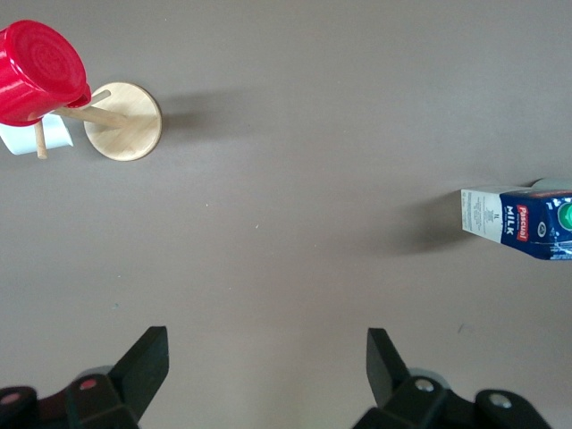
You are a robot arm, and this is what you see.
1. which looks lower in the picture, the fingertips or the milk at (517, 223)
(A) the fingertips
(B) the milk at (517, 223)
A
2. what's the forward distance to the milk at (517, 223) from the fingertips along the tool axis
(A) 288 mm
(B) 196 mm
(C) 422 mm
A
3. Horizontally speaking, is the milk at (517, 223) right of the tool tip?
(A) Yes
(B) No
A
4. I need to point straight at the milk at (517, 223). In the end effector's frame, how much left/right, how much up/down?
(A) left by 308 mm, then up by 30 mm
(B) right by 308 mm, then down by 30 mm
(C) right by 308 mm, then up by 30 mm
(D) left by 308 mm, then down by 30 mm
C
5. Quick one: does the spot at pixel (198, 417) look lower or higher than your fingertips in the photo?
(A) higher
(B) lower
B
